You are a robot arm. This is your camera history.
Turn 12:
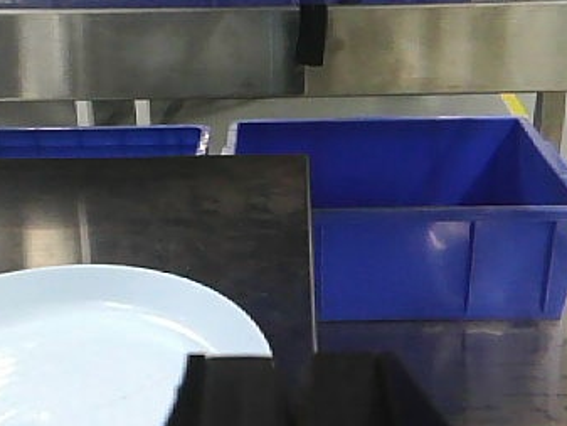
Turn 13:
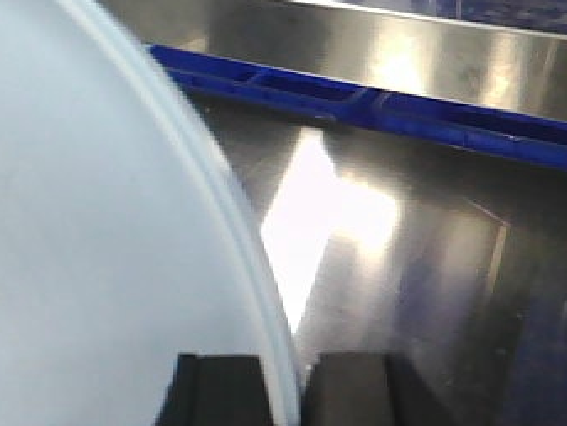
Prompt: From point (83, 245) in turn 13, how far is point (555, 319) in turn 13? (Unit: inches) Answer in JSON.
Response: {"result_in": 14.9}

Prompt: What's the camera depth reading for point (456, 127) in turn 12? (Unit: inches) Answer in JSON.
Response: {"result_in": 52.4}

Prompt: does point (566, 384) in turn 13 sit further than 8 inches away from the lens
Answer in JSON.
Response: {"result": true}

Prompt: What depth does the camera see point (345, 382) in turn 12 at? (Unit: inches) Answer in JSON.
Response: {"result_in": 4.1}

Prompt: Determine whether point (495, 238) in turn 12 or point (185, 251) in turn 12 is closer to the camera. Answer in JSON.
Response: {"result": "point (185, 251) in turn 12"}

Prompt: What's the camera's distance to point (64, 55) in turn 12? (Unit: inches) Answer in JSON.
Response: {"result_in": 20.3}

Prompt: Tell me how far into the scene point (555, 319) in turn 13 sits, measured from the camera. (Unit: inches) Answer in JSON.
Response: {"result_in": 18.7}

